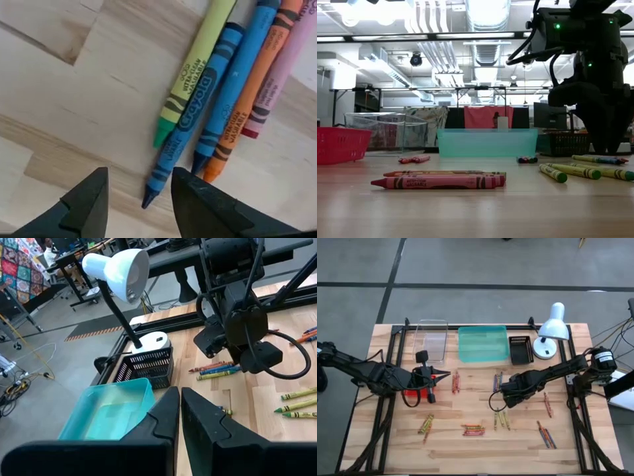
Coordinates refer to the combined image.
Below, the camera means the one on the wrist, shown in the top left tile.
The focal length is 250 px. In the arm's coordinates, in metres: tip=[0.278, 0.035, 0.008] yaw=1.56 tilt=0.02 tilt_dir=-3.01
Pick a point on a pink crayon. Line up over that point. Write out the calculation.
Pink crayon: pixel (280, 70)
Going straight down, the gripper lands at: (143, 164)
Error right in the image ≈ 0.058 m
Error up in the image ≈ 0.045 m
Image right, in the arm's axes = (cos(yaw), sin(yaw)) = (cos(1.56), sin(1.56)) = (0.011, 1.000)
Image up, in the arm's axes = (-sin(yaw), cos(yaw)) = (-1.000, 0.011)
Move = error right × image right + error up × image up = 0.058 × (0.011, 1.000) + 0.045 × (-1.000, 0.011) = (-0.044, 0.058) m
Goal = tip + move = (0.278, 0.035) + (-0.044, 0.058) = (0.234, 0.093) m
Length of the move = √((-0.044)² + 0.058²) = 0.073 m
Lined up to begin with (within 0.02 m)? 0.073 ≥ 0.02, so no
